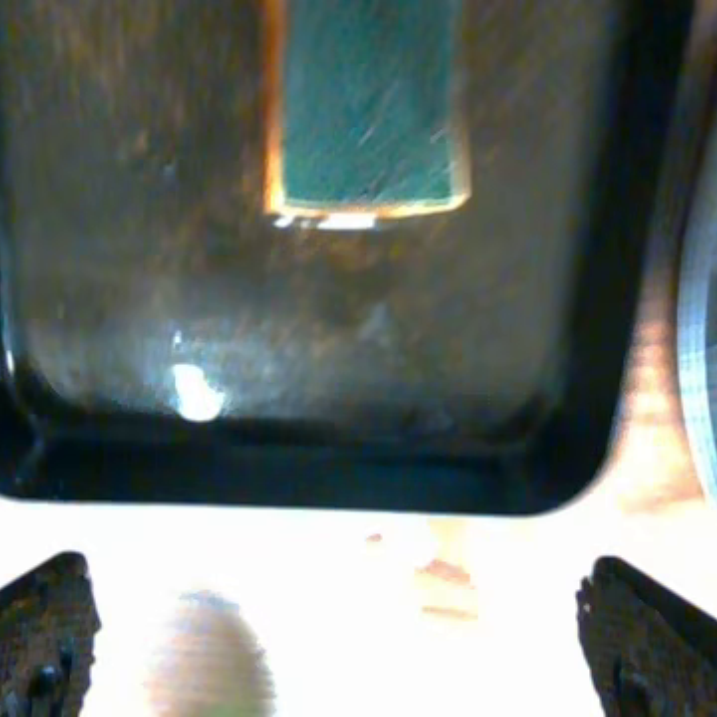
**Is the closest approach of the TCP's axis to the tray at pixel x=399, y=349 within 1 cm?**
no

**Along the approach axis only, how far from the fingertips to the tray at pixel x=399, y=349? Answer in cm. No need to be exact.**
around 12 cm

